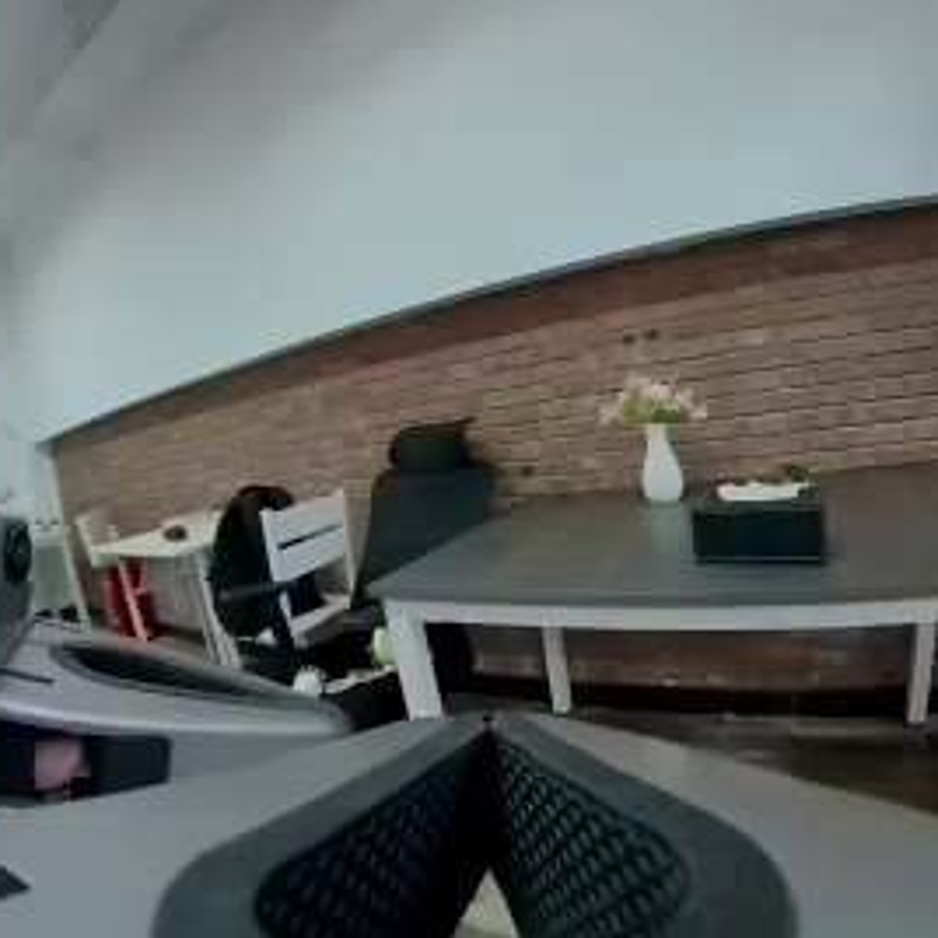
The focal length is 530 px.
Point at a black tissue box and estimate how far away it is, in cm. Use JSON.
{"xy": [778, 530], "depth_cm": 74.8}
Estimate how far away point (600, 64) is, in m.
1.275
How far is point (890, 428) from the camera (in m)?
1.231
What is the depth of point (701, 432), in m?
1.449
